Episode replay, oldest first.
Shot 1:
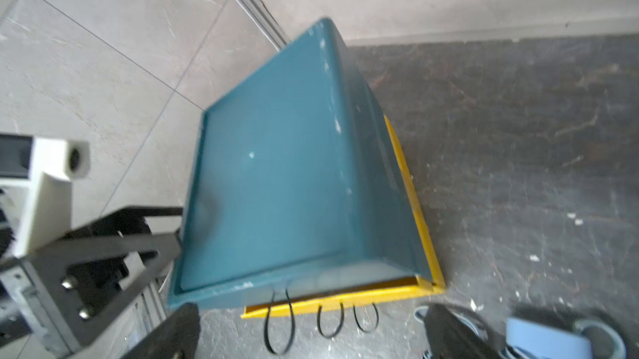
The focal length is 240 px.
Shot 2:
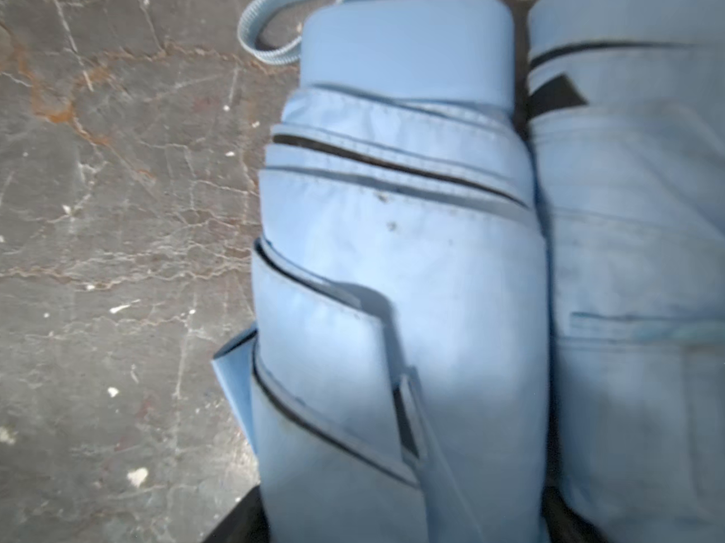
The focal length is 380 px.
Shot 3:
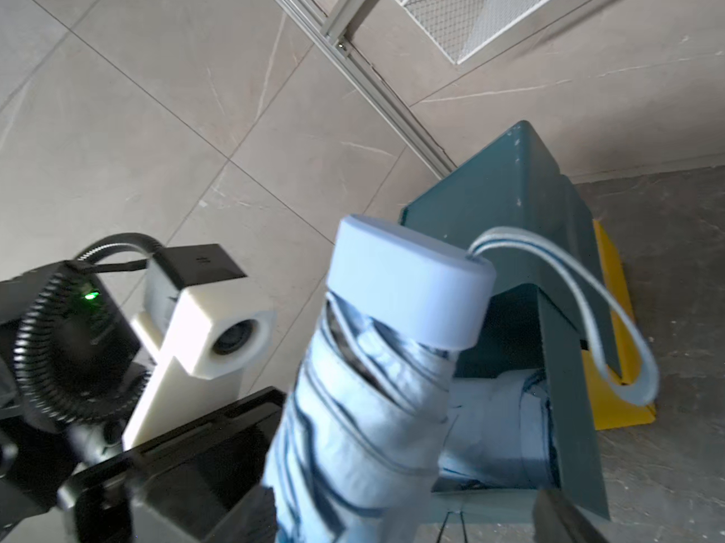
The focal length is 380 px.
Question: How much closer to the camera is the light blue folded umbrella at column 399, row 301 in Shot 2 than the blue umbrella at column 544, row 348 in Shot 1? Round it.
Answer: 14 centimetres

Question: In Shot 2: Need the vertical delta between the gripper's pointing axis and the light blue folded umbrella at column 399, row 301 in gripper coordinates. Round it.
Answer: 5 centimetres up

